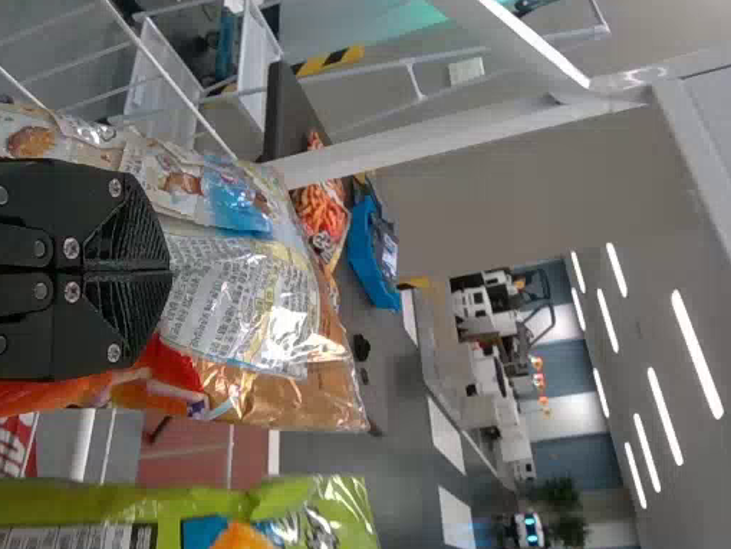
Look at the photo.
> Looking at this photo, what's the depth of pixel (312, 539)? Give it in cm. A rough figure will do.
24
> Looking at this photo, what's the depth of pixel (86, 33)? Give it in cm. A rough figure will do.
188
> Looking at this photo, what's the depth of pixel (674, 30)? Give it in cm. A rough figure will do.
169
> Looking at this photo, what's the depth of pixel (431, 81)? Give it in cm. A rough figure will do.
194
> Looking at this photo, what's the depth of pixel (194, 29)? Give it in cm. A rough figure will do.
261
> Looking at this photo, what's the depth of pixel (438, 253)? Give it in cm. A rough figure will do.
224
